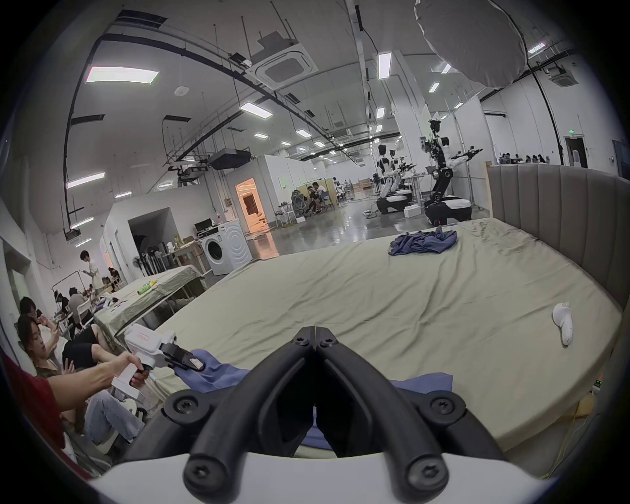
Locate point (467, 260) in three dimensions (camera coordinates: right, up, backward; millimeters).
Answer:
(601, -32, -576)

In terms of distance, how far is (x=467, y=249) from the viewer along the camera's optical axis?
650mm

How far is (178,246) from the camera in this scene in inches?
117.72

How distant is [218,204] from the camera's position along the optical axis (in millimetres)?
7093

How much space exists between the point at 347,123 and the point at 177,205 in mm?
8029

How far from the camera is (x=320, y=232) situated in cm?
429.0

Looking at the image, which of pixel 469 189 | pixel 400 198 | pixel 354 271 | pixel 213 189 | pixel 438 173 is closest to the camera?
pixel 354 271

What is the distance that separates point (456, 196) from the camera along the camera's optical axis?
10.428 feet

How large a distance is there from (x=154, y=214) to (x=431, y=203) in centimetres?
824.9

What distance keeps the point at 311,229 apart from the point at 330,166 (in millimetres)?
4000

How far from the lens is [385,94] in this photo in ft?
15.432

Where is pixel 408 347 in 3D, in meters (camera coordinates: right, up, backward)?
(0.214, -0.218, -0.356)

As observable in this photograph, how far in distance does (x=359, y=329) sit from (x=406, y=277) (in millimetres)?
298

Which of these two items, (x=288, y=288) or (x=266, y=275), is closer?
(x=288, y=288)

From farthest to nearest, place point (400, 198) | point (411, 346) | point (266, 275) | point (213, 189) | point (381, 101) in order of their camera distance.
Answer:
1. point (213, 189)
2. point (381, 101)
3. point (400, 198)
4. point (266, 275)
5. point (411, 346)

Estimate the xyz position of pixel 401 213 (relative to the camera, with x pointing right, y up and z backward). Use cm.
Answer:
(185.1, 84.0, -366.0)

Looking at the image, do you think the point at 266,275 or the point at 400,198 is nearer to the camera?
the point at 266,275

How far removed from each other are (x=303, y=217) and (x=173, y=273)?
17.350 feet

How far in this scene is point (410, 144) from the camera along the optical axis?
4829mm

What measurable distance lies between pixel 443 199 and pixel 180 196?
8.233 metres

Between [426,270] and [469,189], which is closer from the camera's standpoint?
[426,270]

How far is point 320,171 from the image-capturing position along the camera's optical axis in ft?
24.376

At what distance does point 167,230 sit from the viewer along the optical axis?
19.057 ft
